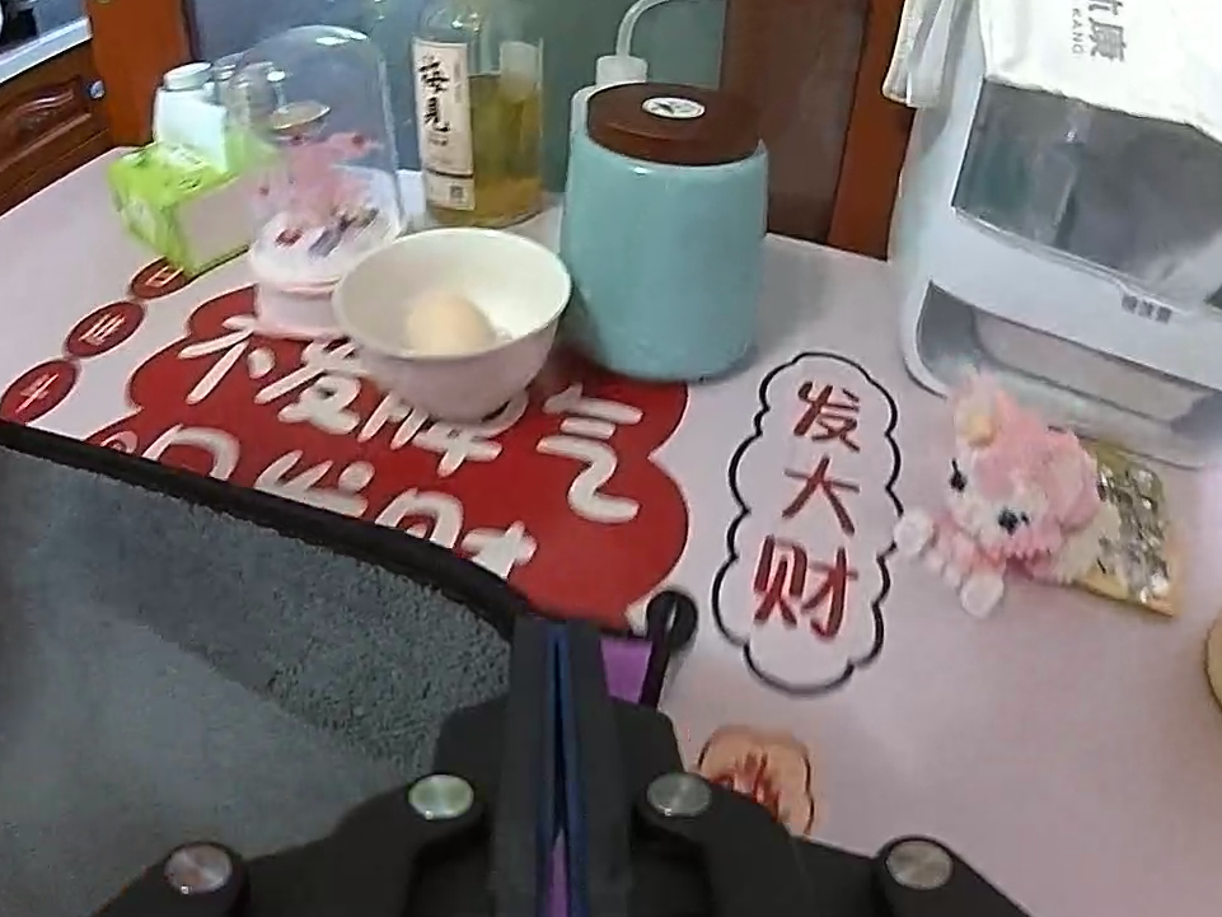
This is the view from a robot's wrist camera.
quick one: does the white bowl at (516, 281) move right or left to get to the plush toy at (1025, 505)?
right
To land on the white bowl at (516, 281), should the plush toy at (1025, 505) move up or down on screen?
up
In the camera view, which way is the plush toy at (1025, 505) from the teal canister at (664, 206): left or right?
right
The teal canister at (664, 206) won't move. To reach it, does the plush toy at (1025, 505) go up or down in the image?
up
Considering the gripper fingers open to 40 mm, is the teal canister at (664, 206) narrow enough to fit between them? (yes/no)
no
